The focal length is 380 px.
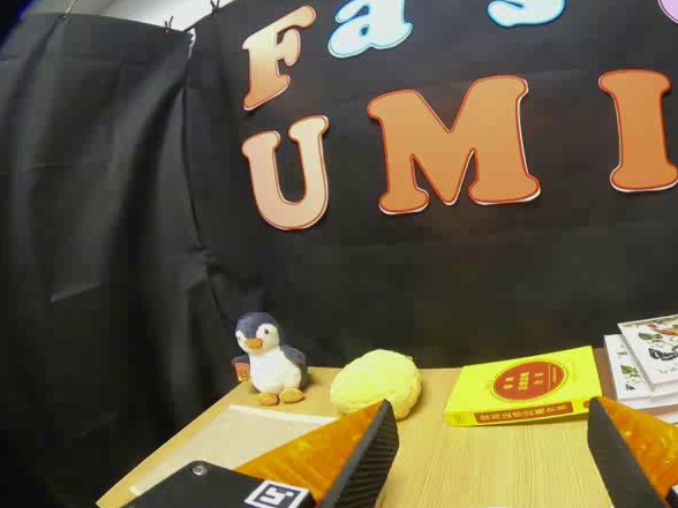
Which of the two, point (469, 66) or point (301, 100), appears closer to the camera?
point (469, 66)

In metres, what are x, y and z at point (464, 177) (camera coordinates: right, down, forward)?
(0.252, -0.183, 0.740)

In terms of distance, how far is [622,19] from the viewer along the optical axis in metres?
0.488

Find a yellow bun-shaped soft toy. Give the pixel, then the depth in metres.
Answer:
[375, 383], 0.591 metres

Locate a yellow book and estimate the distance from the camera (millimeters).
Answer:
(525, 386), 498 millimeters

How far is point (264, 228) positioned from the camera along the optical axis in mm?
1050

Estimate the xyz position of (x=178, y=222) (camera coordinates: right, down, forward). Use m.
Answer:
(-0.528, -0.105, 1.132)

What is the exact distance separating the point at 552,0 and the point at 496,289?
2.538 ft

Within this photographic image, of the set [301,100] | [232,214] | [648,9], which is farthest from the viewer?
[232,214]

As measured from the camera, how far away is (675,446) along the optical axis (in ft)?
0.221

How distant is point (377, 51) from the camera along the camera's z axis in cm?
79.4

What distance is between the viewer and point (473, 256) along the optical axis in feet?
2.512

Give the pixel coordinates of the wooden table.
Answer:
(479, 478)

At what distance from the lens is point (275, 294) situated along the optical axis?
108.3cm

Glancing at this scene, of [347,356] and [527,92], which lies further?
[347,356]

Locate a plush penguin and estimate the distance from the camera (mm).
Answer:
(268, 358), 763 mm

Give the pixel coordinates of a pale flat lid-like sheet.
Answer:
(248, 432)

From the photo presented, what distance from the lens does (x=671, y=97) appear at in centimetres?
47.6

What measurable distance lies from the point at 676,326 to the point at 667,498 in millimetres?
617

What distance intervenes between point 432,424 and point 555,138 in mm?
659

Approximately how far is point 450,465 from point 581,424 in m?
0.209

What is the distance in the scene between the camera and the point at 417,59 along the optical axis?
2.447ft
